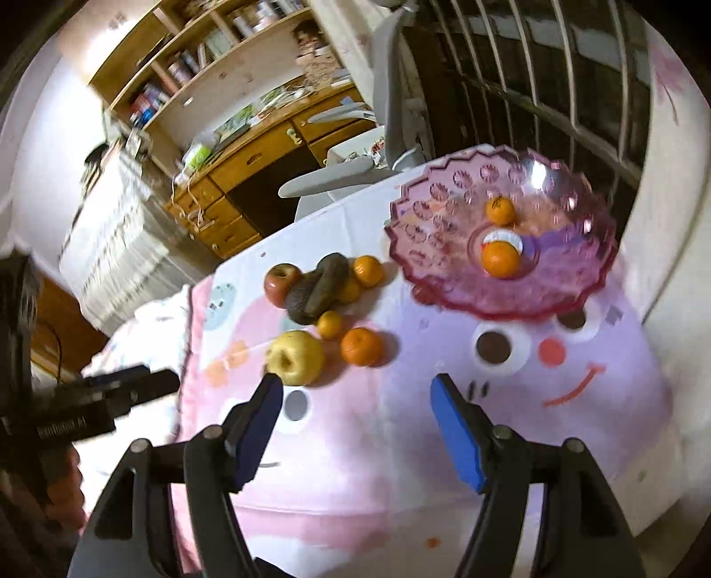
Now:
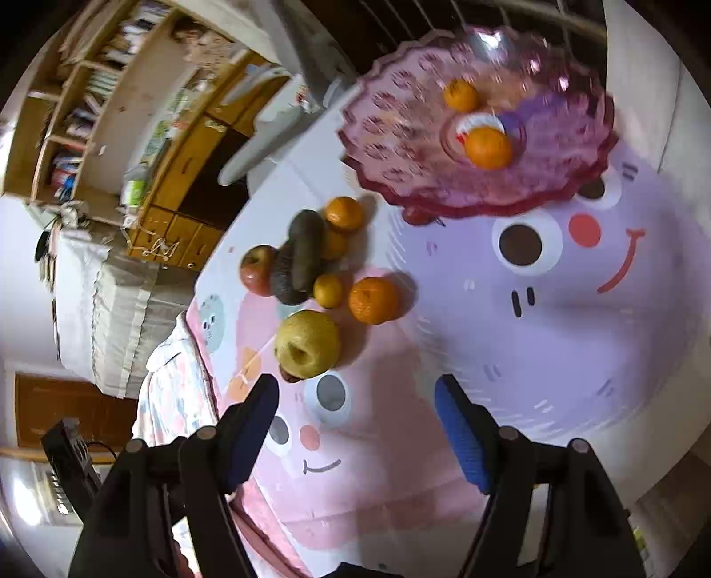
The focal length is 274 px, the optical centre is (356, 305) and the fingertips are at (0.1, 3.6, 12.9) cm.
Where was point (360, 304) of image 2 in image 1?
[350, 345]
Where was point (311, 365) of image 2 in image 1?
[292, 375]
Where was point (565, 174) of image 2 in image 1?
[548, 304]
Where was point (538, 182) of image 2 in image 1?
[523, 304]
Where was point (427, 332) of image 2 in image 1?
[393, 388]
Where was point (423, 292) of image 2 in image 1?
[402, 356]
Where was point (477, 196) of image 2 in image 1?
[472, 298]
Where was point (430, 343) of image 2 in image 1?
[392, 397]
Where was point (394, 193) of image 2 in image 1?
[411, 272]
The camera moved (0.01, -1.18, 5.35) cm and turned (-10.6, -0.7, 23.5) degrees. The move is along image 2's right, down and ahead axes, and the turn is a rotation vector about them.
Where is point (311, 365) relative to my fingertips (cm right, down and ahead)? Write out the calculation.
In image 1: (292, 375)
Lens distortion: too large to triangulate
Estimated depth ≈ 25.8 cm
Right of the camera ≈ -4.4 cm
Down from the camera ≈ 5.7 cm
Offset = (right, down, depth) - fingertips = (-4.4, 5.7, 25.8) - (0.1, 3.6, 12.9) = (-4.5, 2.1, 12.9) cm
Would closing now pinch that exact spot? no
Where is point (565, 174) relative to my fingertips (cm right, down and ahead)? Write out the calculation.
In image 1: (548, 304)
Lens distortion: too large to triangulate
Estimated depth ≈ 13.4 cm
Right of the camera ≈ 14.8 cm
Down from the camera ≈ -9.3 cm
Offset = (right, down, depth) - fingertips = (14.8, -9.3, 13.4) - (0.1, 3.6, 12.9) = (14.7, -12.9, 0.5) cm
Would closing now pinch that exact spot? no
